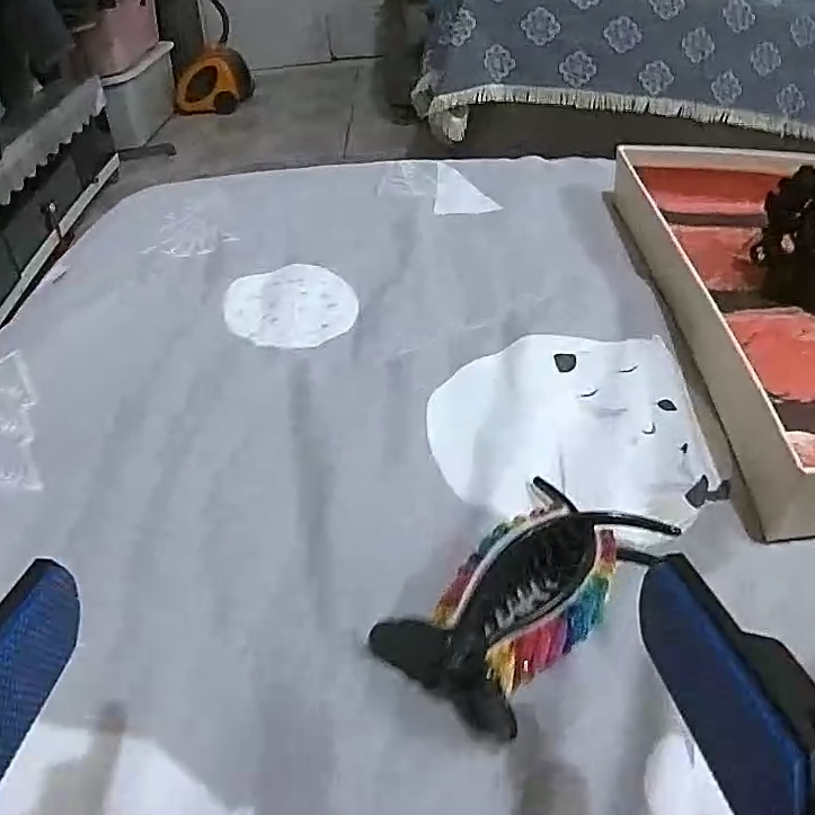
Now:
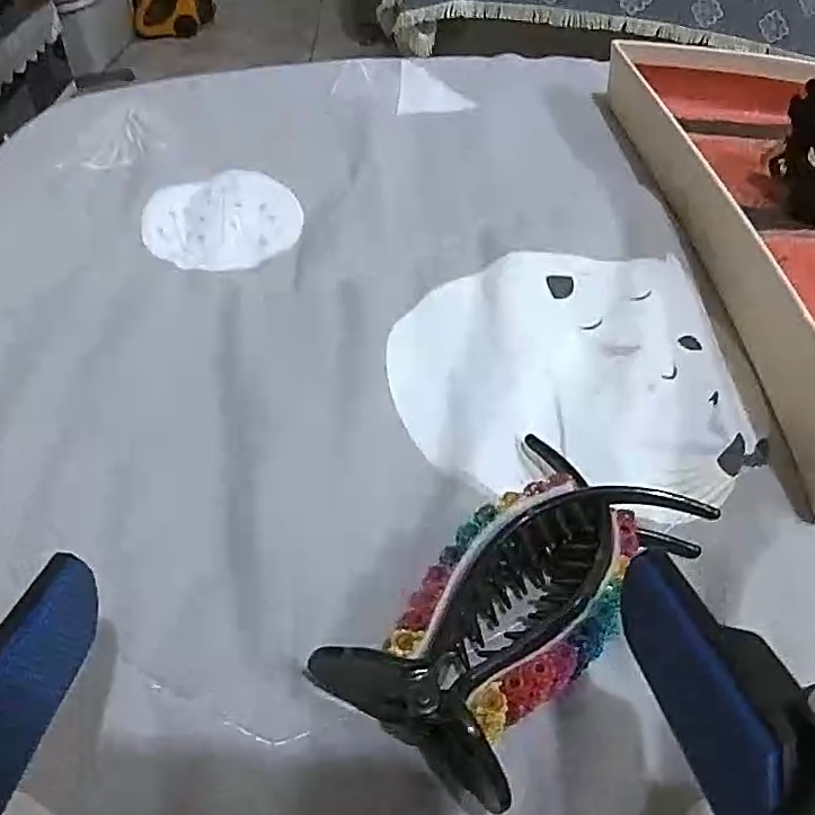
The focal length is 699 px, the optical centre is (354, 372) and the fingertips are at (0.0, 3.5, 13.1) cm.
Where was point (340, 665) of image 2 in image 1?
[392, 635]
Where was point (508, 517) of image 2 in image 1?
[518, 533]
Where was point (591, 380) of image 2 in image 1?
[586, 435]
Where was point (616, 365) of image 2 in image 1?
[606, 424]
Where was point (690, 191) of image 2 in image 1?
[674, 282]
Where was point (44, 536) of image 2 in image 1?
[153, 551]
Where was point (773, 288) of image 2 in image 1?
[735, 363]
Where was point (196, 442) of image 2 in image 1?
[277, 480]
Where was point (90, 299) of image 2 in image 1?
[182, 367]
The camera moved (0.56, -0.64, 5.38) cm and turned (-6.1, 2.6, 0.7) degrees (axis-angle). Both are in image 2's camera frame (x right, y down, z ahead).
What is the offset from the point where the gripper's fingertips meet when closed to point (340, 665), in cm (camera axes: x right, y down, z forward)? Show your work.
Match in image 1: (392, 635)
Lens distortion: significant, but it mostly cancels in the depth
With the camera's turn undone = (392, 635) rotated by (6.1, -2.6, -0.7) degrees = (362, 552)
Shift in y = 552 - 665 = -113 px
Pixels from centre = 552 - 372 = 180 px
Depth = (focal length × move down - pixels from centre × move ahead) / shift = (699 × (-0.64) - 180 × 5.38) / (-113) = (-447.36 - 968.4) / (-113) = -1415.76 / (-113) = 12.5 cm
Right of the camera ≈ -0.3 cm
Down from the camera ≈ 5.6 cm
Offset = (right, down, depth) - fingertips = (-0.3, 5.6, 12.5) - (0.0, 3.5, 13.1) = (-0.3, 2.1, -0.6) cm
Between the fingers? no
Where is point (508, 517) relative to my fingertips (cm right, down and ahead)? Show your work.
Match in image 1: (518, 533)
Lens distortion: small
With the camera's turn undone = (518, 533) rotated by (6.1, -2.6, -0.7) degrees = (484, 453)
Shift in y = 453 - 517 = -64 px
Pixels from centre = 453 - 372 = 81 px
Depth = (focal length × move down - pixels from centre × move ahead) / shift = (699 × (-0.64) - 81 × 5.38) / (-64) = (-447.36 - 435.78) / (-64) = -883.14 / (-64) = 13.8 cm
Right of the camera ≈ 3.2 cm
Down from the camera ≈ 3.0 cm
Offset = (right, down, depth) - fingertips = (3.2, 3.0, 13.8) - (0.0, 3.5, 13.1) = (3.2, -0.5, 0.7) cm
Between the fingers? maybe
